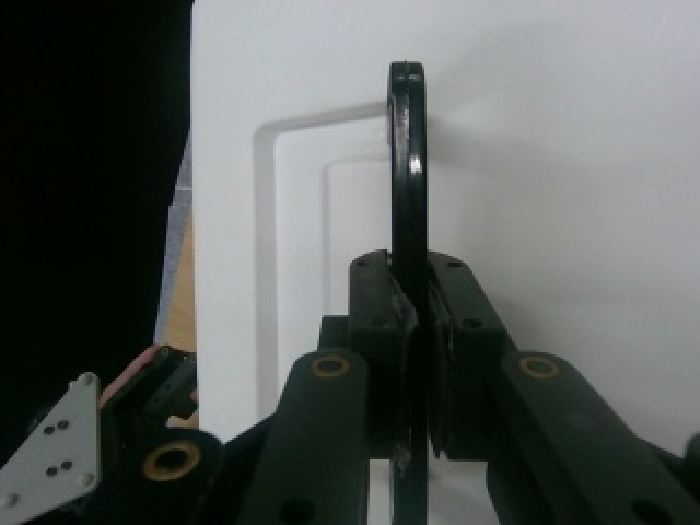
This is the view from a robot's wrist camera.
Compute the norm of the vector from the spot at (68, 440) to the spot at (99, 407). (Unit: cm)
Best guess: 2.5 cm.
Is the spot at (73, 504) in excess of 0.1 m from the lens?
yes
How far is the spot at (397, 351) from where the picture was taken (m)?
Around 0.080 m.
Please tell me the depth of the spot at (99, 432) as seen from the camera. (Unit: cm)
Approximately 26.1 cm.
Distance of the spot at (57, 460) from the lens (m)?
About 0.243 m.
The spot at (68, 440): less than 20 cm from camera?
no
